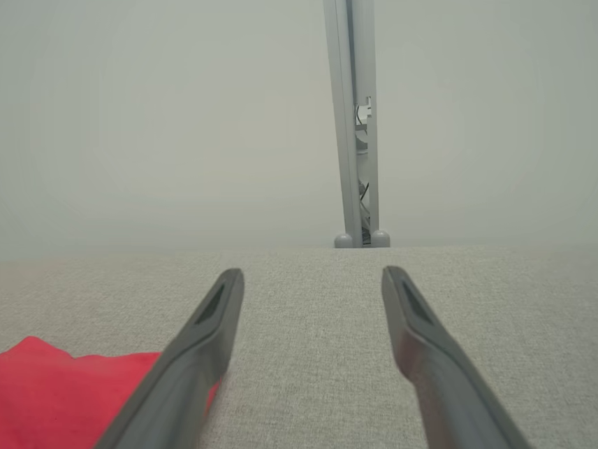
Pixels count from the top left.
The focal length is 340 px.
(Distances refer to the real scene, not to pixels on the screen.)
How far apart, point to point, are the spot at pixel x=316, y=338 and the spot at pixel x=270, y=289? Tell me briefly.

9.3 cm

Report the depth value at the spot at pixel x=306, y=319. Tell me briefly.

I'd say 29.8 cm.

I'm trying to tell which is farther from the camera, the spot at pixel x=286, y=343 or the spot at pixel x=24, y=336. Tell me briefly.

My answer is the spot at pixel x=24, y=336.

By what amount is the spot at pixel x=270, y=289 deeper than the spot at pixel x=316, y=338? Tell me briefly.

7.8 cm farther.

